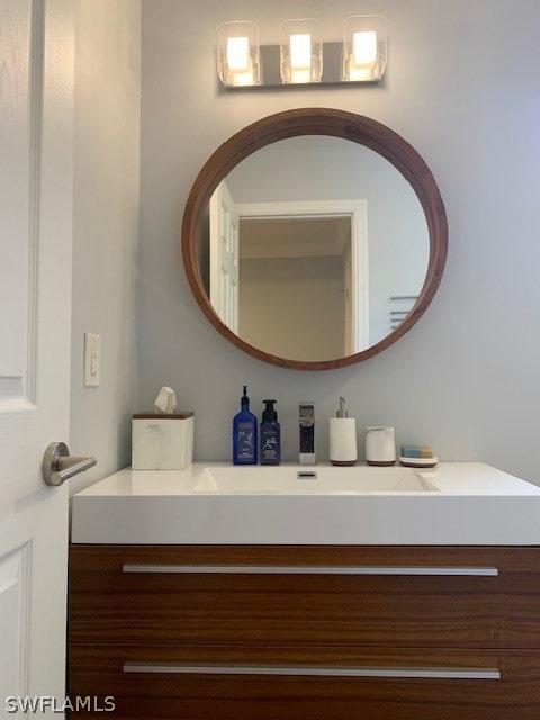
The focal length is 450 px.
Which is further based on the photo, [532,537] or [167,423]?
[167,423]

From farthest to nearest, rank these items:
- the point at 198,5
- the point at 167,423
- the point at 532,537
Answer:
the point at 198,5 > the point at 167,423 > the point at 532,537

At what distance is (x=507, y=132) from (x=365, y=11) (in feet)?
1.84

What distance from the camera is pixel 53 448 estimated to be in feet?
2.07

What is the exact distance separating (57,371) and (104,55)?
2.89ft

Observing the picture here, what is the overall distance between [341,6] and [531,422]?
1345 millimetres

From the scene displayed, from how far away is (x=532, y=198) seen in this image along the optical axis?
1.29m

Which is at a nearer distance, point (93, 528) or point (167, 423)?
point (93, 528)

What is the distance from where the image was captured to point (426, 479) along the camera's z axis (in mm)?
1054

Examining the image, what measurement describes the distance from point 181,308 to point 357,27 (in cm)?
97

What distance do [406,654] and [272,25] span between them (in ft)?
5.45

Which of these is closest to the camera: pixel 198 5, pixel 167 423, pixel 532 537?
pixel 532 537

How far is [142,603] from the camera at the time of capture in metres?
0.86

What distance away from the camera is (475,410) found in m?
1.27

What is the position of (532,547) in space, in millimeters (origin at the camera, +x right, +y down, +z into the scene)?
(500, 357, 852)

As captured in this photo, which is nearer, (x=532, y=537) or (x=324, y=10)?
(x=532, y=537)

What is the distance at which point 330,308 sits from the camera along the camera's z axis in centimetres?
127

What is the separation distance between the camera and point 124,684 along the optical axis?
2.83ft

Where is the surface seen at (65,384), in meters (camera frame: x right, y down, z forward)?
(-0.31, 0.04, 0.69)

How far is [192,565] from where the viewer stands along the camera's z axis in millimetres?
866

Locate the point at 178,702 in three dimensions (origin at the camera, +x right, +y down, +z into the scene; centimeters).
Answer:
(-18, 66, 87)

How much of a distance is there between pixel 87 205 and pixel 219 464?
740 millimetres

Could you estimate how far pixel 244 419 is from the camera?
1233 mm
